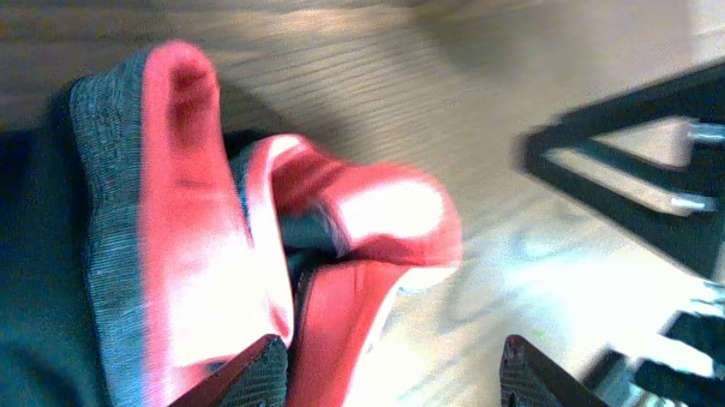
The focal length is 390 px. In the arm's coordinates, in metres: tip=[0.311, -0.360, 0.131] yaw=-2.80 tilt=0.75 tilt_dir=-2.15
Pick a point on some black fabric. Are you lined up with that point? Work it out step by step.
Black fabric: at (54, 400)
Where the gripper would land if it went straight down: (267, 292)
Offset right in the image ≈ -0.074 m
Offset up in the image ≈ -0.049 m
Image right, in the arm's axes = (cos(yaw), sin(yaw)) = (cos(-2.80), sin(-2.80)) = (-0.942, -0.335)
Image up, in the arm's axes = (-sin(yaw), cos(yaw)) = (0.335, -0.942)
Move = offset right * image right + offset up * image up = -0.074 * (-0.942, -0.335) + (-0.049) * (0.335, -0.942) = (0.053, 0.071) m
Target = tip + move = (0.311, -0.360) + (0.053, 0.071) = (0.364, -0.289) m
Length of the move = sqrt(0.053^2 + 0.071^2) = 0.089 m
Lined up (within 0.02 m)? 0.089 >= 0.02, so no
